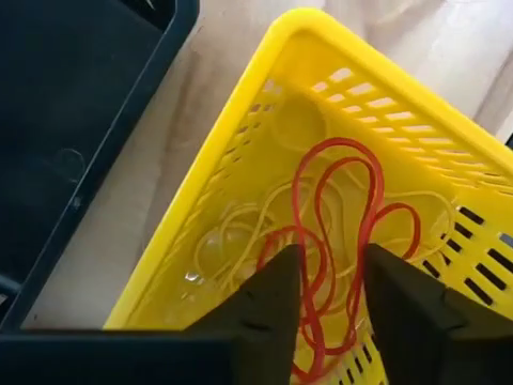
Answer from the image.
- Tell me how far the end effector's fingertips are from the yellow basket located at (406, 118). In inches, please. Use a full sentence.
- Measured from the fingertips, the yellow basket located at (406, 118) is 1.8 inches away.
